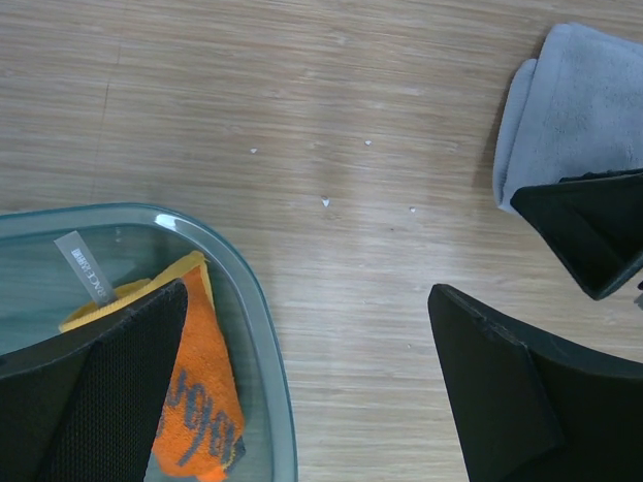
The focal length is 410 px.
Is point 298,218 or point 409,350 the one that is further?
point 409,350

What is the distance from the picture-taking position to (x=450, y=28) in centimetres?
28.4

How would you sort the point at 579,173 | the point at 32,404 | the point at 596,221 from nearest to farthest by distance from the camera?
the point at 32,404
the point at 596,221
the point at 579,173

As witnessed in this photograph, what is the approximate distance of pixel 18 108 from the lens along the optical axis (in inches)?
10.60

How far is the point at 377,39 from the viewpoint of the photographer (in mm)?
281

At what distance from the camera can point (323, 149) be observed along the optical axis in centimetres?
29.1

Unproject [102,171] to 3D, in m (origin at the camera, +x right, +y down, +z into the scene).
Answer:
(-0.153, -0.048, 0.281)

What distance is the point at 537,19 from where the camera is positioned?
0.944 ft

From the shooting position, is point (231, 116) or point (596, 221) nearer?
point (596, 221)

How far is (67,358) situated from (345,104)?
25.0 cm

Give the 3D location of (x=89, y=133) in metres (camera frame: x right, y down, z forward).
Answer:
(-0.160, -0.074, 0.276)

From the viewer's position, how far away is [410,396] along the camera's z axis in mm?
334

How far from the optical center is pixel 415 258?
31.2 cm

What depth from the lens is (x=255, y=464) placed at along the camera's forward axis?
0.332 metres

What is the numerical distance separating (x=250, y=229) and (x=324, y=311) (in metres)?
0.085

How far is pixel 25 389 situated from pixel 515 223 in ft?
1.054

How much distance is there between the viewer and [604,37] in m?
0.289

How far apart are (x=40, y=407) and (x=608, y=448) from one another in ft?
0.307

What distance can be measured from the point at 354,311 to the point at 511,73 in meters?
0.211

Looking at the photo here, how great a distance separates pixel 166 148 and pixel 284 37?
4.38 inches

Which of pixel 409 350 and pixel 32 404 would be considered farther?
pixel 409 350

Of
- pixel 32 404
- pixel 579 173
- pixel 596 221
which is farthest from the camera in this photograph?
pixel 579 173

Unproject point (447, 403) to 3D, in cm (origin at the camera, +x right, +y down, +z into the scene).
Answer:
(10.6, 13.6, 33.8)
